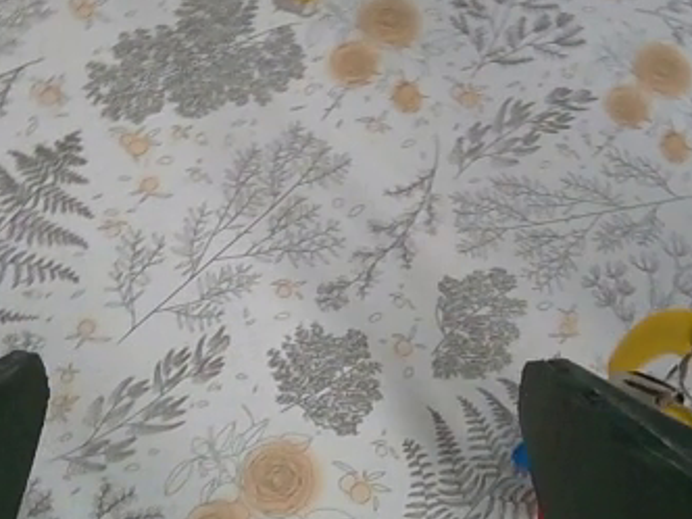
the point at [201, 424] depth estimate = 16 inches
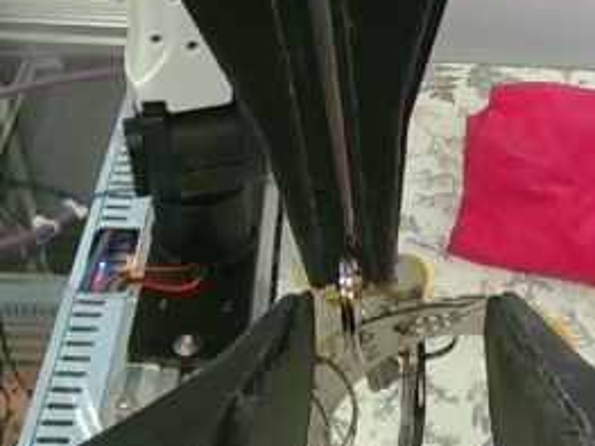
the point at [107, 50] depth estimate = 32 inches
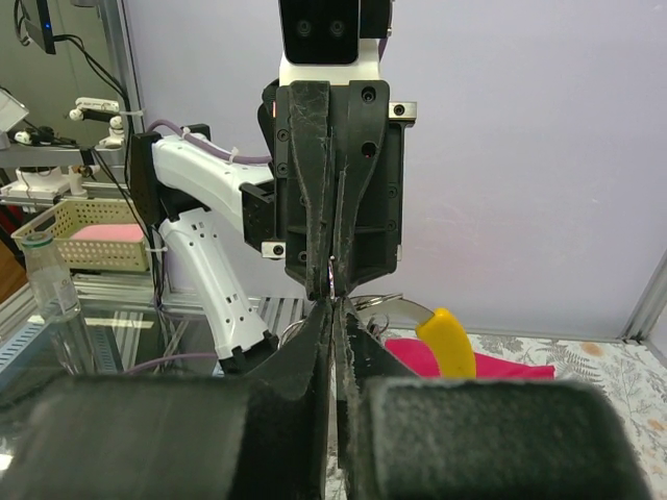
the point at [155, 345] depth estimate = 29 inches
